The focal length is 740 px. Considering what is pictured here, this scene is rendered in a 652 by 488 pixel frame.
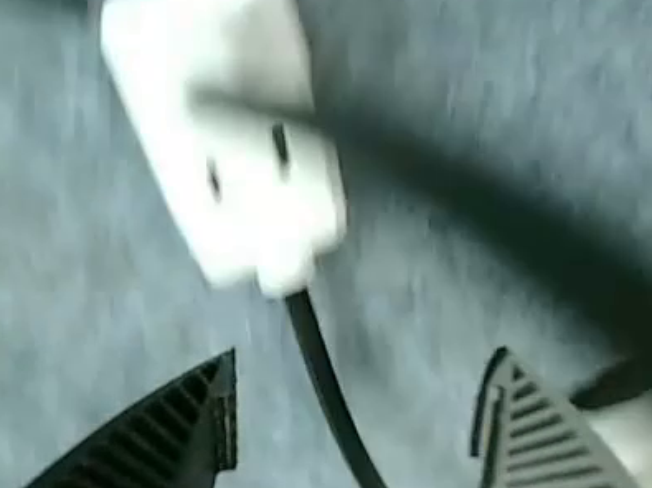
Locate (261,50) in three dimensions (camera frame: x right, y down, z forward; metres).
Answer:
(-0.011, -0.033, 0.127)

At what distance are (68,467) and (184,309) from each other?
6.8 centimetres

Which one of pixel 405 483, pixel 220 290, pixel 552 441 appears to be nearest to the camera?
pixel 552 441

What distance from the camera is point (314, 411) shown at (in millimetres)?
173

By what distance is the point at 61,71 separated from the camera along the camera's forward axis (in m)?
0.137

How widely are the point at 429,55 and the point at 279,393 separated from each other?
0.265 feet

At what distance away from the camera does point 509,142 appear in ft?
0.487

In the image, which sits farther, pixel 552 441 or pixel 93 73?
pixel 93 73

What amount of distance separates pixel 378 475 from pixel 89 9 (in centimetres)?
11.7

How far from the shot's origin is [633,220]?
0.157 meters

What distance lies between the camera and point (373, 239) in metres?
0.155

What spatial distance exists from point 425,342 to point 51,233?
0.273ft

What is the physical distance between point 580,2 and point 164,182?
0.081 metres

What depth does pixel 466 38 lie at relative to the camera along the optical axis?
14.0cm

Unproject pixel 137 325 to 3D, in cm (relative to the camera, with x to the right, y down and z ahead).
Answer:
(-4.1, 1.8, 16.1)

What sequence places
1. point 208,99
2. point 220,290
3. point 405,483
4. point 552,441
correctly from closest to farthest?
point 552,441, point 208,99, point 220,290, point 405,483

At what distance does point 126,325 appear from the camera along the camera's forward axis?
161 mm

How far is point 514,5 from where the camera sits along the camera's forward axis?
0.452 feet

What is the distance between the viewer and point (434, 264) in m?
0.158

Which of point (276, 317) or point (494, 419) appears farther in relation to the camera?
point (276, 317)

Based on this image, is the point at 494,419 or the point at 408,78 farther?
the point at 408,78

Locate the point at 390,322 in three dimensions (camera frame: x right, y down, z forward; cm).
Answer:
(1.4, 1.7, 16.3)
